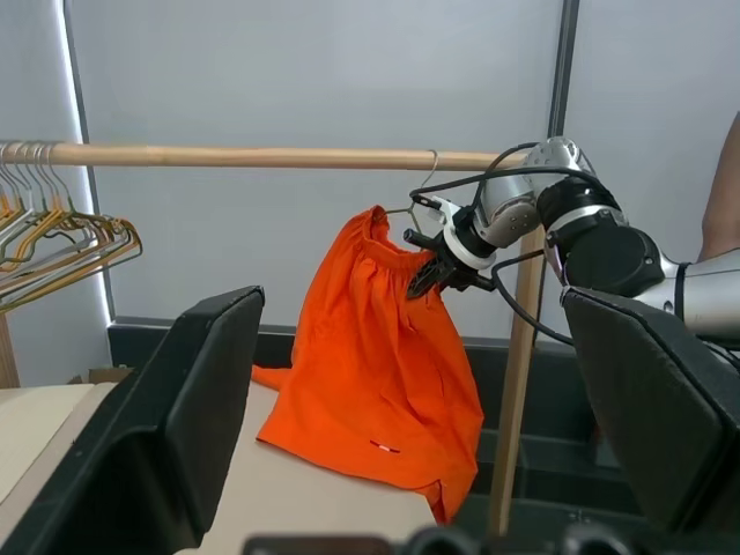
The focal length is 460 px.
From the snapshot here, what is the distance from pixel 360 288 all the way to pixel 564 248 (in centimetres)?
31.0

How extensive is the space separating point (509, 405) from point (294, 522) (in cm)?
37.7

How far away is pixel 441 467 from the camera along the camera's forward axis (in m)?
0.52

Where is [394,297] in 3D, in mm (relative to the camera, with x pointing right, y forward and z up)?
(34, 618, -29)

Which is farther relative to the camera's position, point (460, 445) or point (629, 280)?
point (460, 445)

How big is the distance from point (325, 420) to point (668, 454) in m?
0.53

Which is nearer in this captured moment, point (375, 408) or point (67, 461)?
point (67, 461)

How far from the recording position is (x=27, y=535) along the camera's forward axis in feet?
0.18

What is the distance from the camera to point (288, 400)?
1.951ft

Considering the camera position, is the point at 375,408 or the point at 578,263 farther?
the point at 375,408

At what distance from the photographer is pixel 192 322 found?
0.08 meters

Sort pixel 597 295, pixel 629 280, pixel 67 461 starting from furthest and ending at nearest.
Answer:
pixel 629 280 > pixel 597 295 > pixel 67 461

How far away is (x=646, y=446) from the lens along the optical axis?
7.5 centimetres

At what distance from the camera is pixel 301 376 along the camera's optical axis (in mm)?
624

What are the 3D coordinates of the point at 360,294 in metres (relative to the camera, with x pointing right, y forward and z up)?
(-0.013, 0.636, -0.025)

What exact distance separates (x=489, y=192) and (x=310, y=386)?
34.1cm

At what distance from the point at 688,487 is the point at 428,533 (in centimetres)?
4.2

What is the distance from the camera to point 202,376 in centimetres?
7.0

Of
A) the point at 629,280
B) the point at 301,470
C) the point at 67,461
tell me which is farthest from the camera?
the point at 301,470

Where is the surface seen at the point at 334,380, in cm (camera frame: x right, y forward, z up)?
(-4.7, 61.9, -14.2)

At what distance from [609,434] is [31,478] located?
59.8 cm

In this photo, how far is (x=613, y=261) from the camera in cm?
34.8

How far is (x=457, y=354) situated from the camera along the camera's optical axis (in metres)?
0.59
